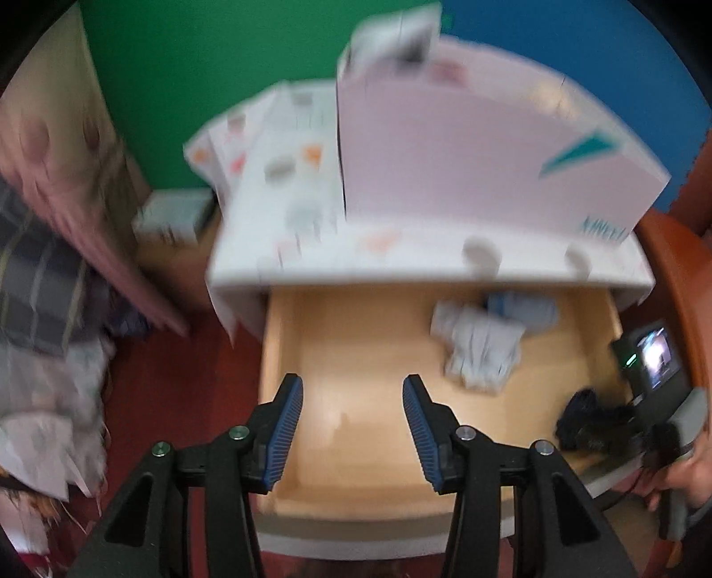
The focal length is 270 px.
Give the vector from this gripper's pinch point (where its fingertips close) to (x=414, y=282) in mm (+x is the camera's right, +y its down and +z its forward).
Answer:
(42, -49, 47)

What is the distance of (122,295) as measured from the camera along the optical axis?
19.13 inches

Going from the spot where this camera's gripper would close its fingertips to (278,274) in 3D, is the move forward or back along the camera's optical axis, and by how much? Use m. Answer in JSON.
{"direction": "forward", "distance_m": 0.045}

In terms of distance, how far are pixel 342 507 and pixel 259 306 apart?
0.185 m

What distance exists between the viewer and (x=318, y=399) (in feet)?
0.875

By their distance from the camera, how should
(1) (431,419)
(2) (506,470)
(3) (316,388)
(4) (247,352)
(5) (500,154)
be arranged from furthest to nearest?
(4) (247,352) > (3) (316,388) > (5) (500,154) > (1) (431,419) > (2) (506,470)

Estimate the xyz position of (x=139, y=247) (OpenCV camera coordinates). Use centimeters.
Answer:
(-48.1, -12.8, 47.2)

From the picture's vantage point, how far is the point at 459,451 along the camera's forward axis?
0.068 meters

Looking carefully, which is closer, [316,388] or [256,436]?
[256,436]

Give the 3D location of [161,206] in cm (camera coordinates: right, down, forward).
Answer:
(-42.7, -21.9, 47.5)

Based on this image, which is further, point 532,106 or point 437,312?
point 437,312

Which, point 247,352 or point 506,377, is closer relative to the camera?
point 506,377

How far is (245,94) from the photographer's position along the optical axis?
1.147ft

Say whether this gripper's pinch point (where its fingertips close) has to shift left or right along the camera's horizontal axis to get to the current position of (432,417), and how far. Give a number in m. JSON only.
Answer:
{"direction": "right", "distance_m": 0.027}

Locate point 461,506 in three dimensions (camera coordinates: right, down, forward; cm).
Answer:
(2.6, 4.7, 4.7)

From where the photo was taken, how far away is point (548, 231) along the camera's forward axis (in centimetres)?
18.0

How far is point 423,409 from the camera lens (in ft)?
0.289

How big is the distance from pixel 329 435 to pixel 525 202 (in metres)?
0.269

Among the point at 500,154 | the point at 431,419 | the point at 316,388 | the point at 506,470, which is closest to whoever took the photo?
the point at 506,470

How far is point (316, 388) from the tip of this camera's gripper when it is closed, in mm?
155

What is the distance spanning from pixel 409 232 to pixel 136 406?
81.1 centimetres

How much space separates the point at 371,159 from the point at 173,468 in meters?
0.175

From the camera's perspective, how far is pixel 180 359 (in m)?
0.605

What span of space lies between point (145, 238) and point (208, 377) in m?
0.364

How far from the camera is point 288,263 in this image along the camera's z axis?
0.587ft

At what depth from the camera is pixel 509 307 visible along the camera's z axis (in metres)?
0.257
